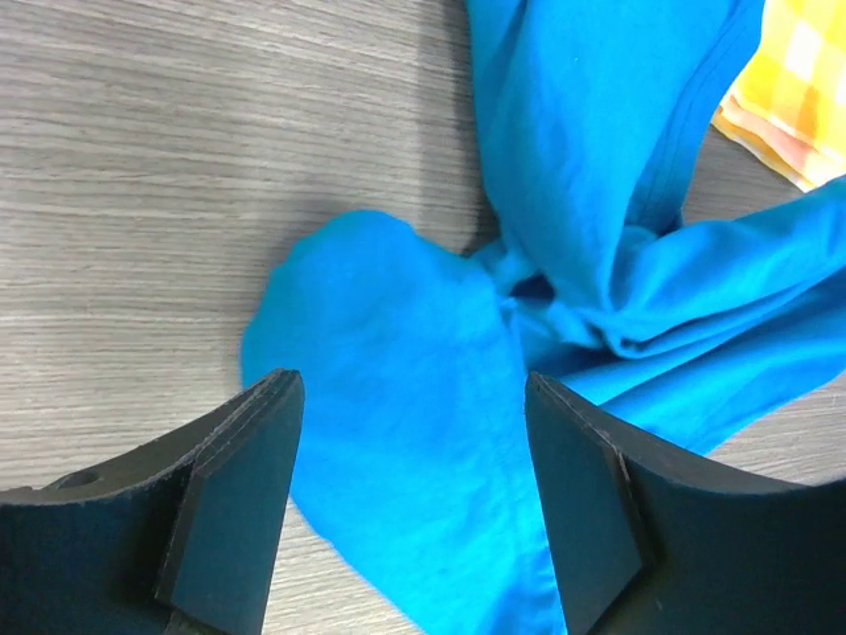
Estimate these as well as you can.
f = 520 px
<question>Does the blue cloth at (689,330) sit on the left-hand side of the gripper in this picture?</question>
<answer>no</answer>
<question>Tell me the sideways distance I'd have to cover to line up with the orange-and-white checked cloth at (783,109). Roughly is fine.</question>
<answer>20 cm to the right</answer>
<question>depth from camera for the blue cloth at (689,330)
Roughly is fine.</question>
<answer>22 cm</answer>
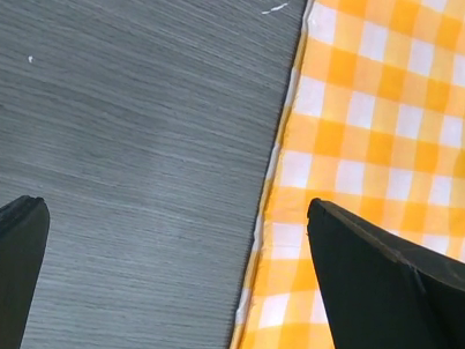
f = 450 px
<question>Does the orange-and-white checked cloth at (414,22) sit on the left-hand side of the gripper in this picture?</question>
<answer>no</answer>
<question>depth from camera for the orange-and-white checked cloth at (414,22)
Roughly is fine.</question>
<answer>34 cm</answer>
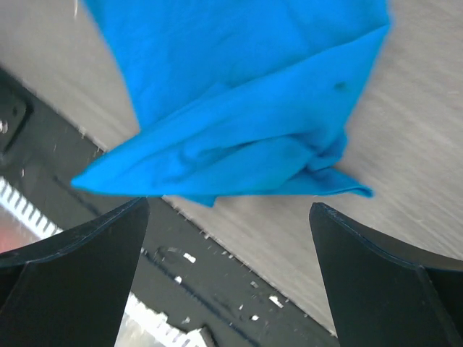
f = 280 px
<question>Does the blue cloth at (244,88) sit on the left-hand side of the gripper in this picture?</question>
<answer>no</answer>
<question>depth from camera for the blue cloth at (244,88)
Roughly is fine.</question>
<answer>24 cm</answer>
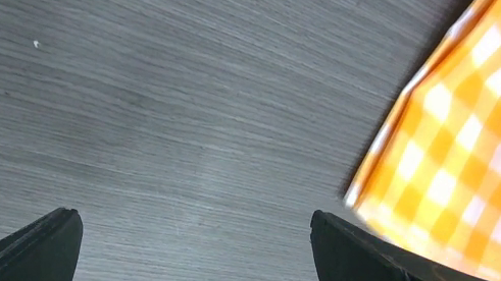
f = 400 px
<question>Does the orange-and-white checked cloth at (440,185) sit on the left-hand side of the gripper in this picture?</question>
<answer>no</answer>
<question>depth from camera for the orange-and-white checked cloth at (440,185)
Roughly is fine.</question>
<answer>32 cm</answer>
